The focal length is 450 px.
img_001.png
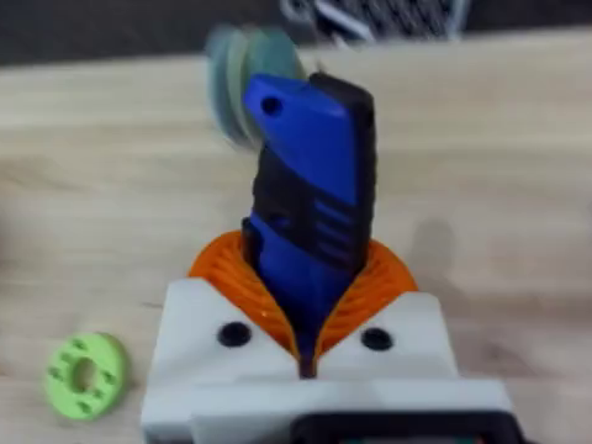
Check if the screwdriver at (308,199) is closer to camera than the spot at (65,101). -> Yes.
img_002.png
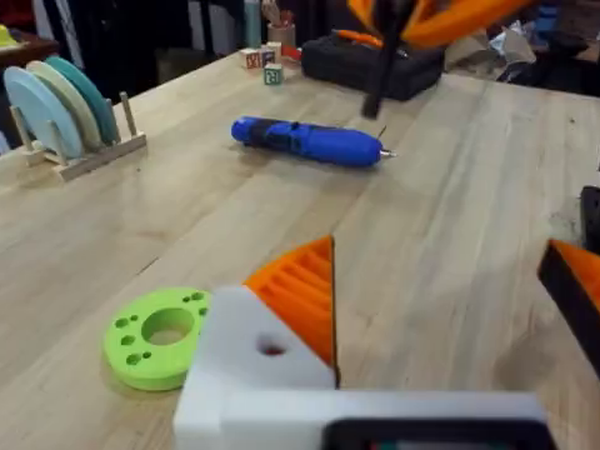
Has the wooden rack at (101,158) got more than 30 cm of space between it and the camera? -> Yes.
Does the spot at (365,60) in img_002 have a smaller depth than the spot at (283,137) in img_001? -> No.
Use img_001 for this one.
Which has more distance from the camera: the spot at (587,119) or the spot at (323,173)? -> The spot at (587,119).
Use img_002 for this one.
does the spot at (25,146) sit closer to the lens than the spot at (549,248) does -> No.
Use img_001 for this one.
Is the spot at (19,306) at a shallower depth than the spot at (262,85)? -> No.
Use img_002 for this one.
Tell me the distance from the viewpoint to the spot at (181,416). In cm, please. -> 12.2 cm.
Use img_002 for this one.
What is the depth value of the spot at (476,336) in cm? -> 36.0 cm.
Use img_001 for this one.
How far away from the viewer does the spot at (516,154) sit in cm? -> 49.1 cm.
